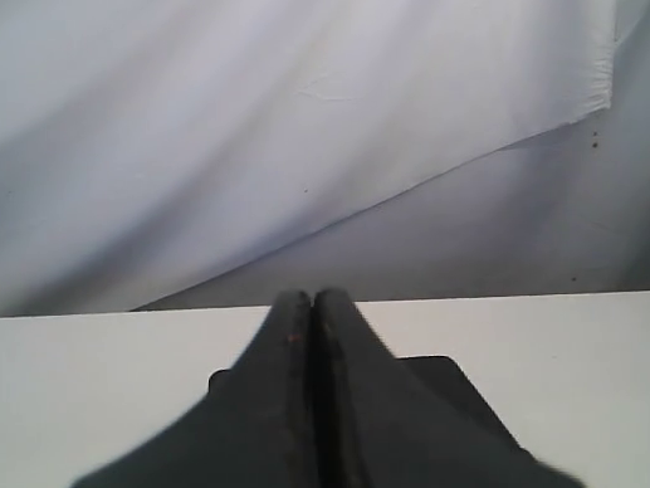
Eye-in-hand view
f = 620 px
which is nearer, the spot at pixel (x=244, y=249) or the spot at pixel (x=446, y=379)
The spot at pixel (x=446, y=379)
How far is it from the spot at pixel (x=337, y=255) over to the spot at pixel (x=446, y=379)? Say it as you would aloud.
Fifty-six centimetres
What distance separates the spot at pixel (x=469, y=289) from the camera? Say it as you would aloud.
One hundred fourteen centimetres
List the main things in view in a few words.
white table, pale hanging cloth, dark gripper, black object
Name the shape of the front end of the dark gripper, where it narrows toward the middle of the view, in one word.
pointed
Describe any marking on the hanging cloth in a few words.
a few small dark specks
